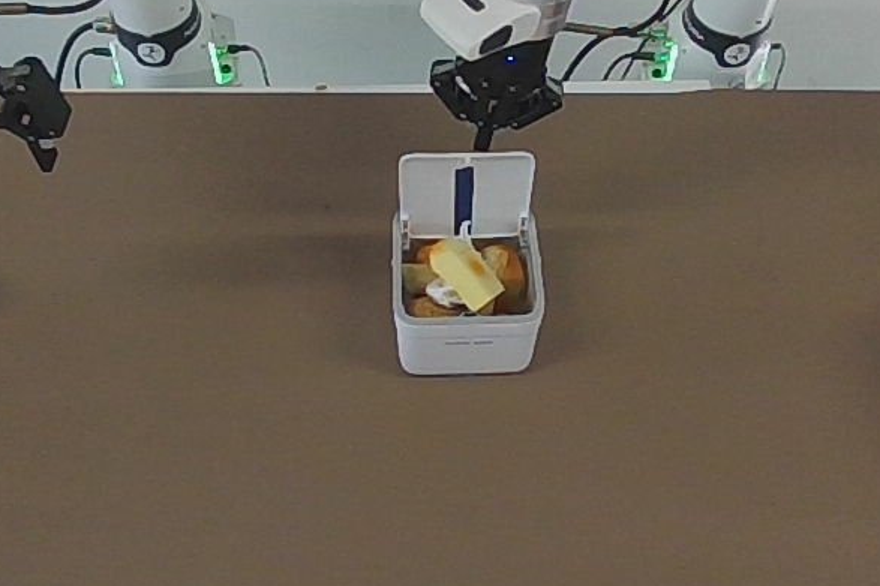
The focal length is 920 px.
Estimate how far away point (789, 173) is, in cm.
116.9
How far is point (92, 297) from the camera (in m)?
1.04
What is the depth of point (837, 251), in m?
1.10
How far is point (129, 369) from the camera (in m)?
0.99
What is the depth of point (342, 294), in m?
1.05
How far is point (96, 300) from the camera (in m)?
1.04
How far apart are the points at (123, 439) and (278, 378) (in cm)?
16.7
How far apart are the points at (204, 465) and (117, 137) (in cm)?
48.5
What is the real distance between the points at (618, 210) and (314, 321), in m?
0.40
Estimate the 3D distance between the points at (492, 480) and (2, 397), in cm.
52.0
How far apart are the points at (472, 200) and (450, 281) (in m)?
0.09
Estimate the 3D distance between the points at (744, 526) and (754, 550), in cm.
2.4
